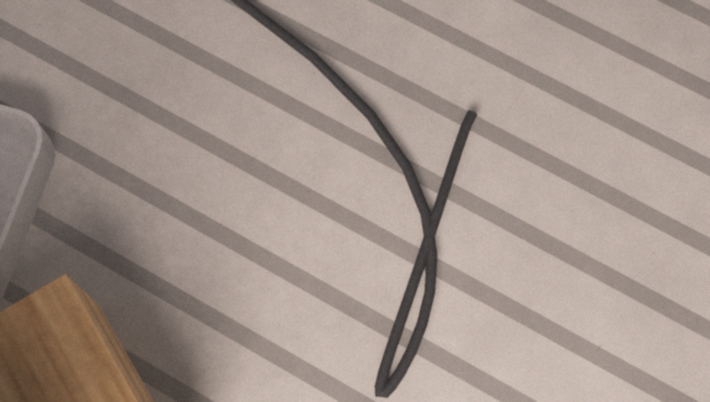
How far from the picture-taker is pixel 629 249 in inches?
20.64

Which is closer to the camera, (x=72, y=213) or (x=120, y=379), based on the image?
(x=120, y=379)

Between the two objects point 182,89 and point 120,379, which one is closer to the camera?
point 120,379

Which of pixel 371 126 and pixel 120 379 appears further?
pixel 371 126

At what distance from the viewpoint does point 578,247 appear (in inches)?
20.65

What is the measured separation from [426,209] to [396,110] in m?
0.06

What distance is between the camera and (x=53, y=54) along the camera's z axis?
21.83 inches

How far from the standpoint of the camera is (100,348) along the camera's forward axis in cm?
44.9

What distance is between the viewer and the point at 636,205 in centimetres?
53.1

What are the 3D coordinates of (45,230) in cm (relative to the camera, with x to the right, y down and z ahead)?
(-14.7, 1.4, 52.7)

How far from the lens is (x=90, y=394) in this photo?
44.3 cm

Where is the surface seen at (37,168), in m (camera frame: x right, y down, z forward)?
(-0.148, -0.015, 0.517)

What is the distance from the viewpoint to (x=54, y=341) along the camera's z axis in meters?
0.45

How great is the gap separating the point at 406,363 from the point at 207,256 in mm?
106

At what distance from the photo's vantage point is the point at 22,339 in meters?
0.45

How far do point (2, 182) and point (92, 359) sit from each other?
5.03 inches

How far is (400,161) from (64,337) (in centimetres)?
17.8

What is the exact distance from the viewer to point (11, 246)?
0.51 metres

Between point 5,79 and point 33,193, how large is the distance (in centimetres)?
6.8

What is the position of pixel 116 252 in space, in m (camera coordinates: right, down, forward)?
(-0.113, 0.024, 0.524)

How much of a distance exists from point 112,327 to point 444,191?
16.8cm
